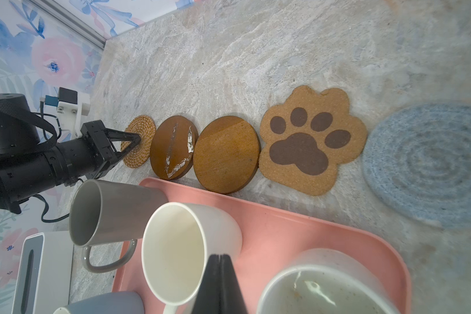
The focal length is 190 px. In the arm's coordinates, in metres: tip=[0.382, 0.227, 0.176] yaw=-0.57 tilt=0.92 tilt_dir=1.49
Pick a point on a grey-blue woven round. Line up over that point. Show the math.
Grey-blue woven round: pixel (443, 165)
Where the gripper would land: (288, 239)
Error right in the image ≈ 0.137 m
Error up in the image ≈ 0.062 m
Image right, in the arm's axes = (cos(yaw), sin(yaw)) = (cos(-0.57), sin(-0.57)) = (0.842, -0.540)
Image up, in the arm's axes = (-sin(yaw), cos(yaw)) = (0.540, 0.842)
Move = error right * image right + error up * image up = 0.137 * (0.842, -0.540) + 0.062 * (0.540, 0.842) = (0.149, -0.022) m
Goal = tip + move = (0.382, 0.227) + (0.149, -0.022) = (0.531, 0.205) m
Distance to move = sqrt(0.149^2 + (-0.022)^2) = 0.151 m
Lined up to begin with (within 0.02 m)? 0.151 >= 0.02, so no
